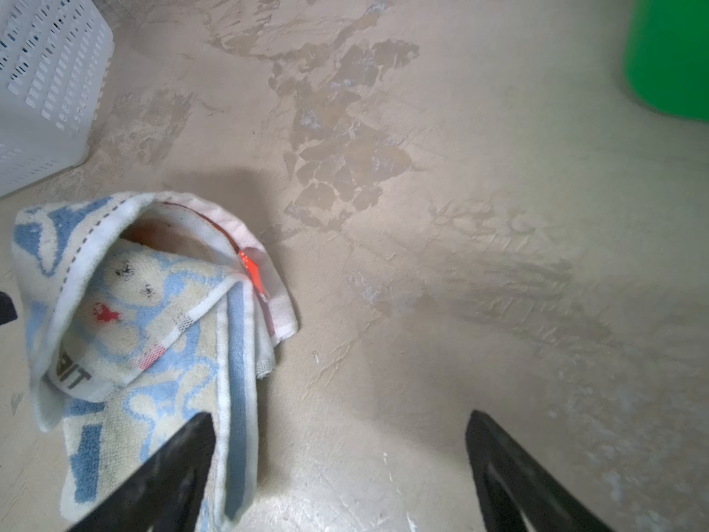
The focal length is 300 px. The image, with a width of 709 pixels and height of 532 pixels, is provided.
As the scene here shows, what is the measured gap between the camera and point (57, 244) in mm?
139

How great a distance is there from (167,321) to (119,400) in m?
0.05

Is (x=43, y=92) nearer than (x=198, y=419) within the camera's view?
No

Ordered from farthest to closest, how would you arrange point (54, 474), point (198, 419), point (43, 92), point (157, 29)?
point (157, 29), point (43, 92), point (54, 474), point (198, 419)

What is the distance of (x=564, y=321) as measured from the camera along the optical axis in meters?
0.14

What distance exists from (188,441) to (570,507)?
90 millimetres

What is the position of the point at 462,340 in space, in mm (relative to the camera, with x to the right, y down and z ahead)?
(54, 35, 154)

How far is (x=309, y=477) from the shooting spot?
15.9cm

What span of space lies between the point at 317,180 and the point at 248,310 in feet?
0.31

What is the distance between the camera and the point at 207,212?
0.17 meters

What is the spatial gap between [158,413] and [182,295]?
0.212 feet

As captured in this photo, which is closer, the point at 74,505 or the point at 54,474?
the point at 74,505

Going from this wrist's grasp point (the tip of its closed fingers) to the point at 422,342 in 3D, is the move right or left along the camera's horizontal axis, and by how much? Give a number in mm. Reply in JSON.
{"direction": "right", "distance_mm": 41}

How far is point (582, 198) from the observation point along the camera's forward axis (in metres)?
0.15

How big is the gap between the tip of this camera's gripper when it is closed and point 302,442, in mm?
85

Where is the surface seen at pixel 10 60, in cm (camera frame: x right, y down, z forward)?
(-29.3, -16.4, 23.7)

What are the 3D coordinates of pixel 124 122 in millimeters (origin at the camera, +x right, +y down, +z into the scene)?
(-252, -147, 313)

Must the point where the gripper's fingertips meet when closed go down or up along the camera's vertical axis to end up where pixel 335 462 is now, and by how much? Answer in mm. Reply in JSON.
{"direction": "down", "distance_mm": 47}

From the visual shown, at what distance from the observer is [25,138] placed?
0.26 meters

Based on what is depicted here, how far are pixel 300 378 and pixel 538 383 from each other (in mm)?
121

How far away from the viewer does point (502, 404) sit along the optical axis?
0.14 metres

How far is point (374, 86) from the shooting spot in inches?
8.49

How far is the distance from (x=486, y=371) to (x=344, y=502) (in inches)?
3.69

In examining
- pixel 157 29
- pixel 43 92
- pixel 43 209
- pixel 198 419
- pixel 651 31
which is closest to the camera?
pixel 198 419

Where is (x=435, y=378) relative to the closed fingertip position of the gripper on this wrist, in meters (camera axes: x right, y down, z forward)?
(0.046, 0.004, 0.059)

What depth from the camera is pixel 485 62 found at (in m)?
0.19

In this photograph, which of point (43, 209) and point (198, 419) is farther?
point (43, 209)
